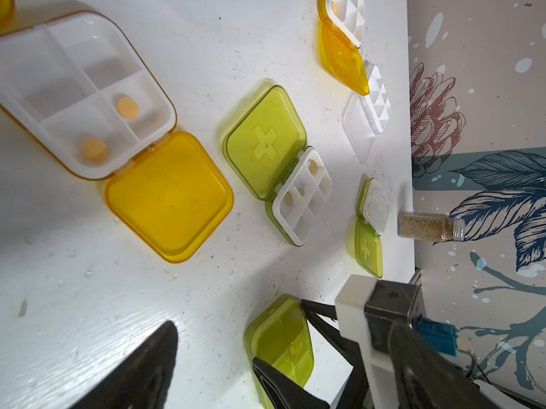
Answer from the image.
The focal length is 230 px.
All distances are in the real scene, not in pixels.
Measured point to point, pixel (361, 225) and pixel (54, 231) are 0.356 metres apart.
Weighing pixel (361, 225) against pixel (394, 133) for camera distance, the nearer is pixel (361, 225).
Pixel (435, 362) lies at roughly 0.070 metres from the camera.
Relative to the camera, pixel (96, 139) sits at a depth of 0.131 metres.
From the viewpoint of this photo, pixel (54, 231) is 0.130 metres away.
